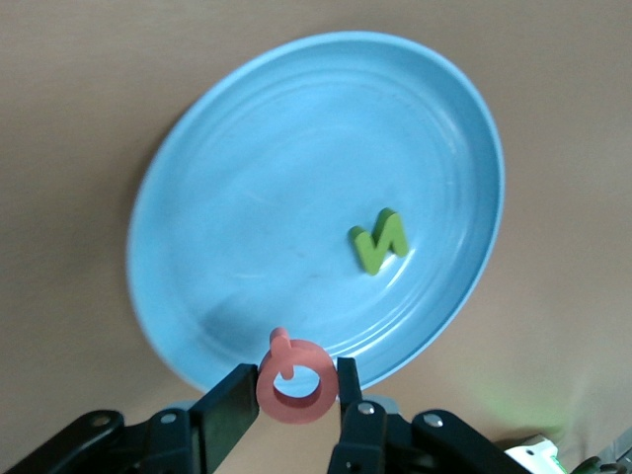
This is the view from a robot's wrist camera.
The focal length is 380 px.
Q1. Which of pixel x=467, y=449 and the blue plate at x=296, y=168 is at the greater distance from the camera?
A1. The blue plate at x=296, y=168

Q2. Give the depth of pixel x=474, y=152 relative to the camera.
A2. 20.3 cm

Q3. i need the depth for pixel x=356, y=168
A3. 19.5 cm

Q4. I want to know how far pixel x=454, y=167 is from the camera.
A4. 21.2 cm

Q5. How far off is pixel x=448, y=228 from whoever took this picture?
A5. 23.0 cm

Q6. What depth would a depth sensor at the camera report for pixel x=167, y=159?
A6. 14.2 cm

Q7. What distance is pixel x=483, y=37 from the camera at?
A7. 19.6 cm

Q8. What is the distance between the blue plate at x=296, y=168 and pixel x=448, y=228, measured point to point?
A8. 10.4 cm

